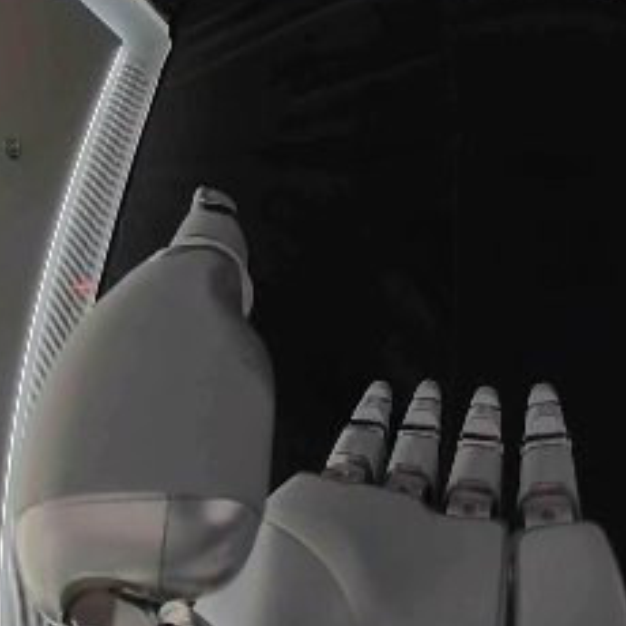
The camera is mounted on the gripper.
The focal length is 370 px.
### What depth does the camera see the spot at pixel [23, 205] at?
39.5 inches

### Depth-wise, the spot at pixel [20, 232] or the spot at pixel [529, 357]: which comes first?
the spot at pixel [529, 357]

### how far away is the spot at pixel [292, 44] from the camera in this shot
37.2 inches

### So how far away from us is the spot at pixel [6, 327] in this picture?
38.8 inches

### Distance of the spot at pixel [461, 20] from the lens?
27.2 inches

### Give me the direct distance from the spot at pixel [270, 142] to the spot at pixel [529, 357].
28.4 inches

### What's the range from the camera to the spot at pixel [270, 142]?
35.5 inches

